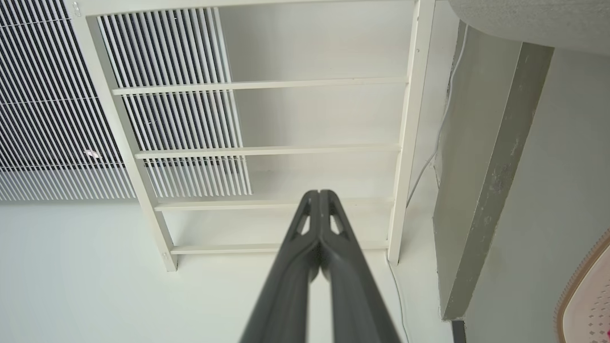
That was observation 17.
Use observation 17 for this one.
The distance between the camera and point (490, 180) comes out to 69.0 cm.
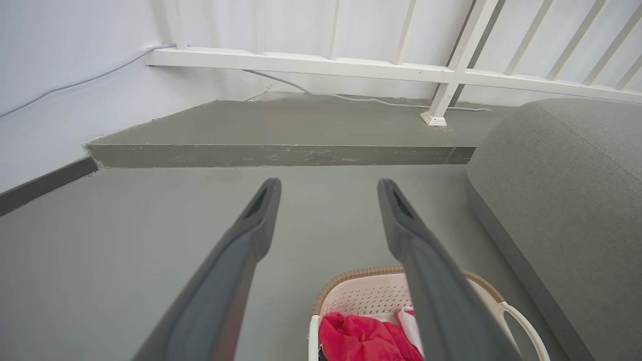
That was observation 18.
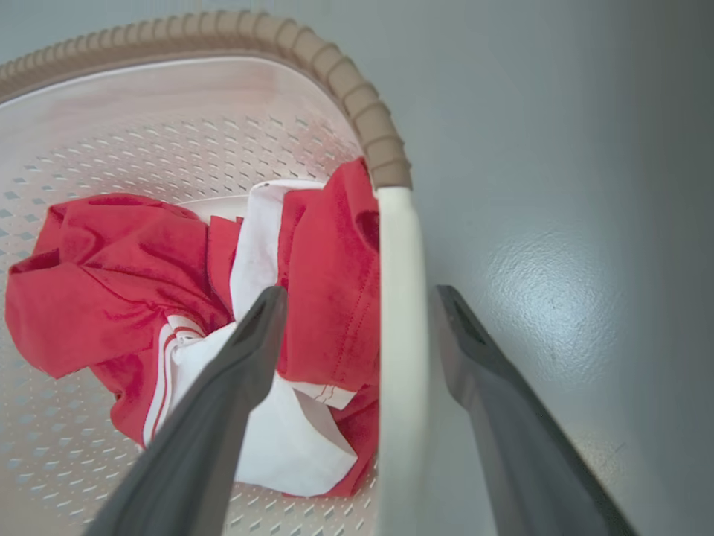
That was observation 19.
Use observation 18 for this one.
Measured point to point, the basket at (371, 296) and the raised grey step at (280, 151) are 41.7 cm apart.
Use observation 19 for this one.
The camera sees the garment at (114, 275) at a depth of 18.5 cm.
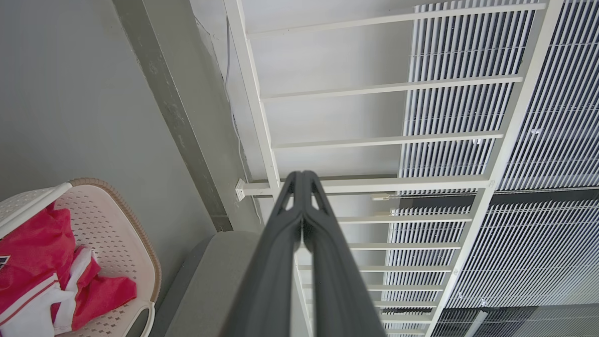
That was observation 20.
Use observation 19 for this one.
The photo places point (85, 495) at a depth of 20.3 cm.
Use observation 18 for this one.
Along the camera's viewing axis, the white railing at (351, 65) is 66.4 cm out.
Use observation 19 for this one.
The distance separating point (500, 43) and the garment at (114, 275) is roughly 26.2 cm.
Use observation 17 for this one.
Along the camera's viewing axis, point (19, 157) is 107.9 cm out.
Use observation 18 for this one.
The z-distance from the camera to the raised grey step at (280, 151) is 66.2 cm.
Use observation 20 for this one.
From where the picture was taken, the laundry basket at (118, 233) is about 42.2 cm away.
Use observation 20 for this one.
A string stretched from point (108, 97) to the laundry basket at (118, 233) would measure 30.7 cm.
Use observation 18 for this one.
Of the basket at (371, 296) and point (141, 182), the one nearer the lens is the basket at (371, 296).
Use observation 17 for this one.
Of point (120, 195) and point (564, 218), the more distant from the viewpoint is point (120, 195).
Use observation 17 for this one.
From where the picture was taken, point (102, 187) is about 113.9 cm away.
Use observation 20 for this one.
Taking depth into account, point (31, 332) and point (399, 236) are 121.4 cm apart.
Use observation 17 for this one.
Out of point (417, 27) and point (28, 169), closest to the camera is point (417, 27).
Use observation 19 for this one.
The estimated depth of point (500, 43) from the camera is 22.4 cm.
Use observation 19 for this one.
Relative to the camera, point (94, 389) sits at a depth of 23.4 cm.
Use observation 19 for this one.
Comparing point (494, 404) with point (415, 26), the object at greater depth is point (415, 26).
